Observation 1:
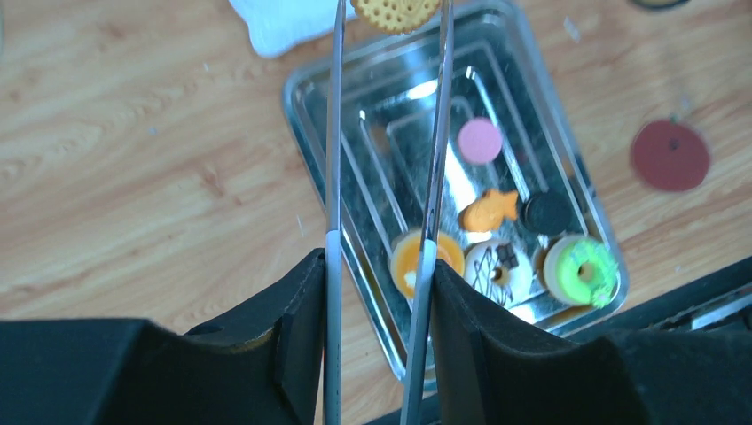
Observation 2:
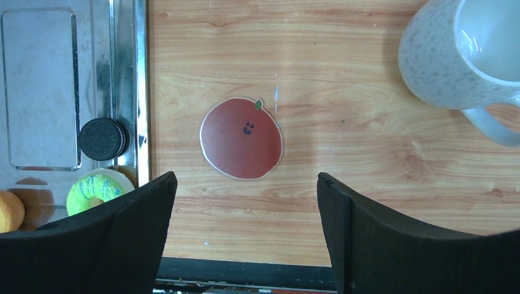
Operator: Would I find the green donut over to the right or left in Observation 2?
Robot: left
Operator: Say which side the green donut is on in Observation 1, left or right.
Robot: right
